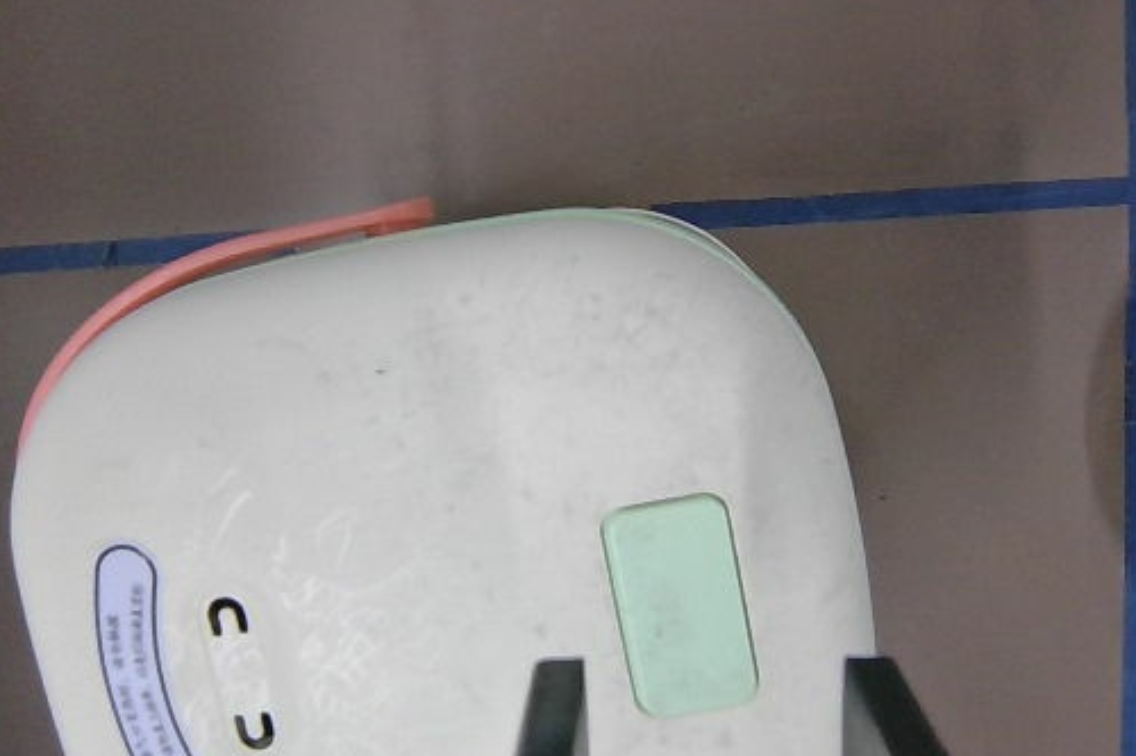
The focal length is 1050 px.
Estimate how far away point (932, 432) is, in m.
0.391
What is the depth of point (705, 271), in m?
0.216
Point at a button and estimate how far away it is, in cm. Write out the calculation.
Position in the image: (678, 607)
Opposite edges: (660, 499), (700, 714)
Apparent size = sqrt((700 - 660)^2 + (714 - 499)^2) = 219 px
Physical size: about 4.6 cm
Depth = focal length * physical size / apparent size = 1050 * 4.6 / 219 = 22.1 cm
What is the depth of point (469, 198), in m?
0.390
